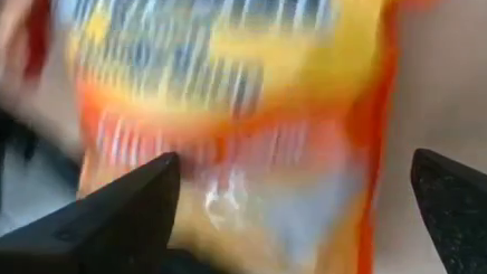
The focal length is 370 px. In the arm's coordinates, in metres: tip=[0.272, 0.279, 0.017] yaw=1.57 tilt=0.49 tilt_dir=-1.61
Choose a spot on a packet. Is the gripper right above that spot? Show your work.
Packet: at (232, 49)
Spot straight below the gripper: (300, 166)
Offset right in the picture ≈ -0.016 m
Offset up in the picture ≈ 0.035 m
Picture right, in the arm's axes = (cos(yaw), sin(yaw)) = (cos(1.57), sin(1.57)) = (0.001, 1.000)
Picture up, in the arm's axes = (-sin(yaw), cos(yaw)) = (-1.000, 0.001)
Move = offset right × picture right + offset up × picture up = -0.016 × (0.001, 1.000) + 0.035 × (-1.000, 0.001) = (-0.035, -0.016) m
Goal = tip + move = (0.272, 0.279) + (-0.035, -0.016) = (0.237, 0.263) m
Distance to move = √((-0.035)² + (-0.016)²) = 0.038 m
Lined up (within 0.02 m)? 0.038 ≥ 0.02, so no
